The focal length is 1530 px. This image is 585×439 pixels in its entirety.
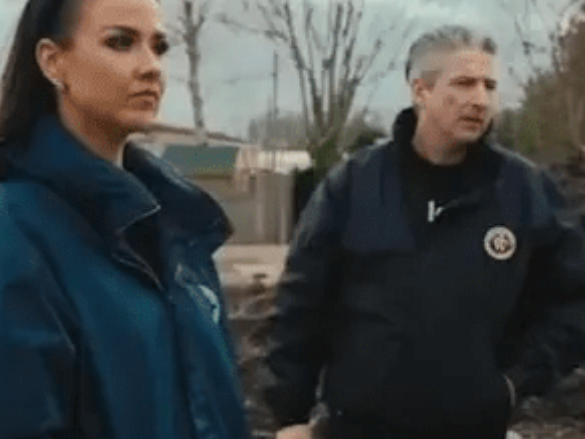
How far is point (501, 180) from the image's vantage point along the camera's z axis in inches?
139

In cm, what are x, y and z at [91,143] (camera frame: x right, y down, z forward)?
(-27, -10, 208)

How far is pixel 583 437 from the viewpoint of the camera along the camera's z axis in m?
8.73

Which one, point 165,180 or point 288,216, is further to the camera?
point 288,216

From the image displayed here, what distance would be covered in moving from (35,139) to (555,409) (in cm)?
764

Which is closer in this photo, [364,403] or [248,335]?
[364,403]

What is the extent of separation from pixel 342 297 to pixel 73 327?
176 cm

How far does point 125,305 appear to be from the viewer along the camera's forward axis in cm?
194

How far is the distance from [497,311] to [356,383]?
1.19ft

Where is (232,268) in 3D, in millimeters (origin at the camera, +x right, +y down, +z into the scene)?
(-831, 678, 21089)

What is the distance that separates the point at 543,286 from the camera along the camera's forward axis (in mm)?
3643

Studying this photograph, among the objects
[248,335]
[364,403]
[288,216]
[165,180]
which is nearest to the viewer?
[165,180]

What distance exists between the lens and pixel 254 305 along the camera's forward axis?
40.4ft

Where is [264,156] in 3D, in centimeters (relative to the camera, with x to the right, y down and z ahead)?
(-71, -160, 3899)

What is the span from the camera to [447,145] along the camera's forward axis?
351 cm

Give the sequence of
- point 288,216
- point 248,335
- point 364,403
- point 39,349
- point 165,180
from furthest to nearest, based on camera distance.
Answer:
point 288,216
point 248,335
point 364,403
point 165,180
point 39,349

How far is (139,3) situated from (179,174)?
0.28 m

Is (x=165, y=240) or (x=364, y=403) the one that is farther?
(x=364, y=403)

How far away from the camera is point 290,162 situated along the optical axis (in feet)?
132

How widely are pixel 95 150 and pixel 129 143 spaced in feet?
0.40

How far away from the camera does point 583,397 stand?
30.7 feet

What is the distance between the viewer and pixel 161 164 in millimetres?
2217

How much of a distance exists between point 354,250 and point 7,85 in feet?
5.09
